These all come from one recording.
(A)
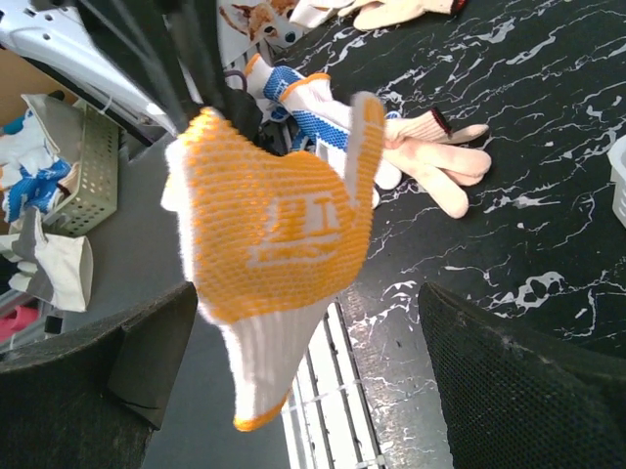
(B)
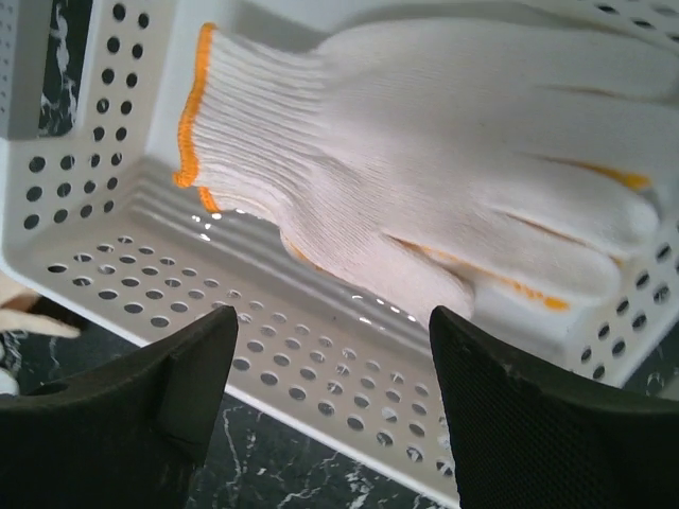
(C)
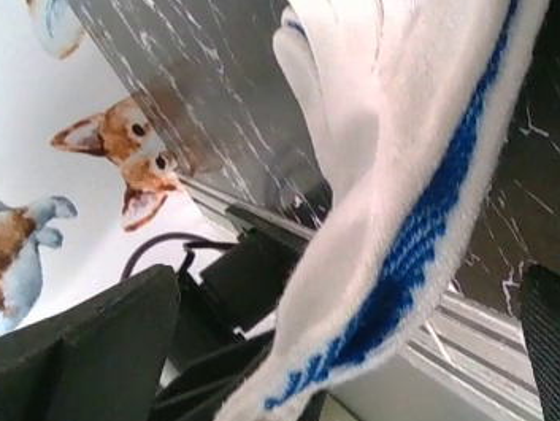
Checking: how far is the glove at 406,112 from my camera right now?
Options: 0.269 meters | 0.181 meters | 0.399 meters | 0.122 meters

0.122 meters

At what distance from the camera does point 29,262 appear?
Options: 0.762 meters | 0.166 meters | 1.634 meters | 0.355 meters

0.762 meters

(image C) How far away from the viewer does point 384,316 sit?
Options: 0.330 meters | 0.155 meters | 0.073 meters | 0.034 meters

0.155 meters

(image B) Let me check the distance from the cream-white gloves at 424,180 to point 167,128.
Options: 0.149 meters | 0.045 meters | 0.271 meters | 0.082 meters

0.149 meters

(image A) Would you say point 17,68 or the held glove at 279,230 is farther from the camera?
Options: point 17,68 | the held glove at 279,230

point 17,68

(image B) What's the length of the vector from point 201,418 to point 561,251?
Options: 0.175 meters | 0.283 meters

0.175 meters

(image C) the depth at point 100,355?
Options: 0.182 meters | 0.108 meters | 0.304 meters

0.108 meters

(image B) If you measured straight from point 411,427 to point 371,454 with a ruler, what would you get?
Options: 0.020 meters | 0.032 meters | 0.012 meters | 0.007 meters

0.032 meters

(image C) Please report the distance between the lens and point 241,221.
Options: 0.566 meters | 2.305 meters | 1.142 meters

0.566 meters

